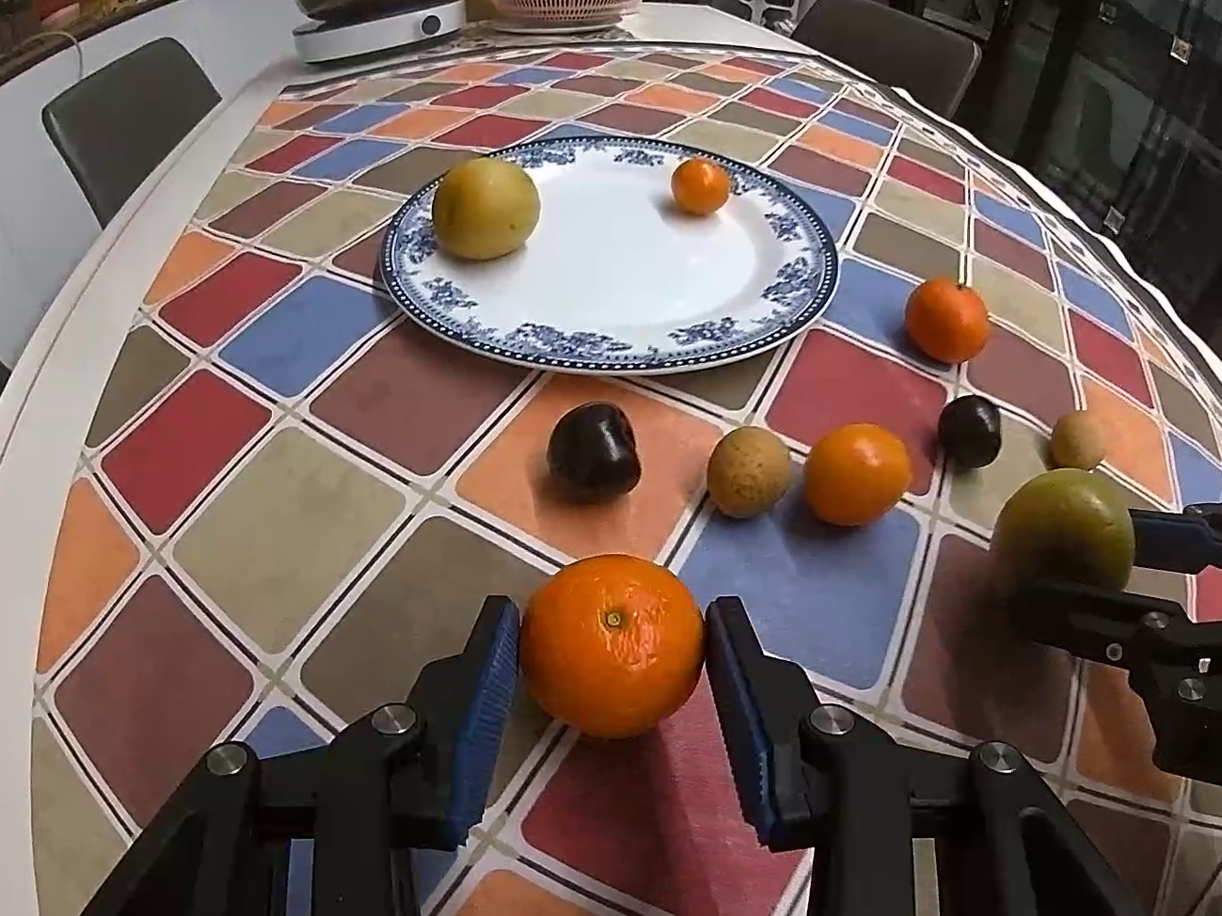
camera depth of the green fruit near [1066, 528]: 0.122 meters
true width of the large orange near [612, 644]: 0.037 meters
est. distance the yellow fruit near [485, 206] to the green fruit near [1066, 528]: 0.240 meters
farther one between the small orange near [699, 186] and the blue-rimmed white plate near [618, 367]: the small orange
